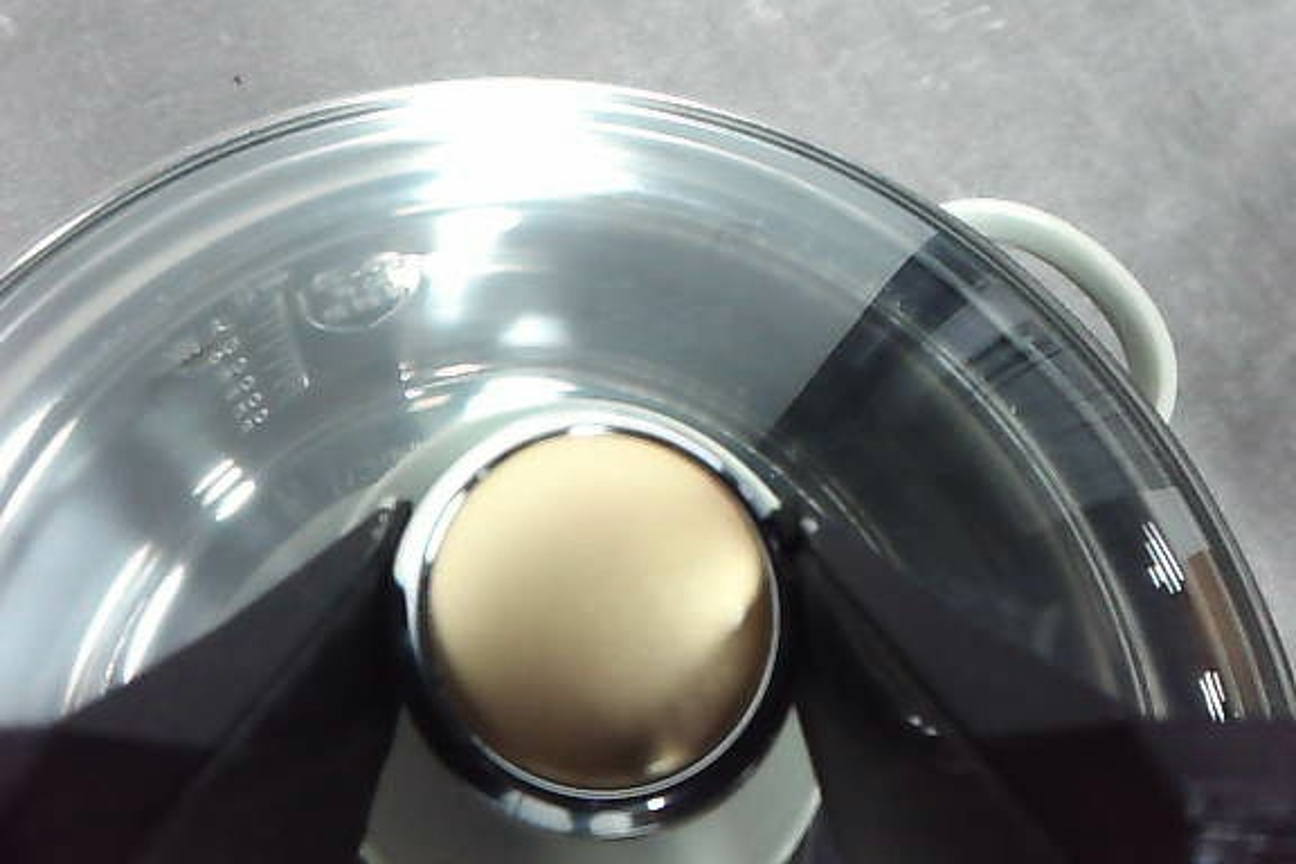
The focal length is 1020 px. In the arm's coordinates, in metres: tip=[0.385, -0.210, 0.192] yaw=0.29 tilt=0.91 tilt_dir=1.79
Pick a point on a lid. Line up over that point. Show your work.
Lid: pixel (196, 349)
Where the gripper would land: (592, 532)
Error right in the picture ≈ -0.075 m
Error up in the picture ≈ 0.058 m
Picture right, in the arm's axes = (cos(yaw), sin(yaw)) = (cos(0.29), sin(0.29)) = (0.958, 0.286)
Picture up, in the arm's axes = (-sin(yaw), cos(yaw)) = (-0.286, 0.958)
Move = error right × picture right + error up × picture up = -0.075 × (0.958, 0.286) + 0.058 × (-0.286, 0.958) = (-0.088, 0.034) m
Goal = tip + move = (0.385, -0.210) + (-0.088, 0.034) = (0.297, -0.176) m
Distance to move = √((-0.088)² + 0.034²) = 0.094 m
Lined up already (within 0.02 m)? 0.094 ≥ 0.02, so no
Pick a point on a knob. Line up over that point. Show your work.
Knob: pixel (597, 606)
Where the gripper would land: (592, 532)
Error right in the picture ≈ -0.001 m
Error up in the picture ≈ -0.015 m
Picture right, in the arm's axes = (cos(yaw), sin(yaw)) = (cos(0.29), sin(0.29)) = (0.958, 0.286)
Picture up, in the arm's axes = (-sin(yaw), cos(yaw)) = (-0.286, 0.958)
Move = error right × picture right + error up × picture up = -0.001 × (0.958, 0.286) + (-0.015) × (-0.286, 0.958) = (0.003, -0.015) m
Goal = tip + move = (0.385, -0.210) + (0.003, -0.015) = (0.388, -0.225) m
Distance to move = √(0.003² + (-0.015)²) = 0.015 m
Lined up already (within 0.02 m)? 0.015 < 0.02, so yes
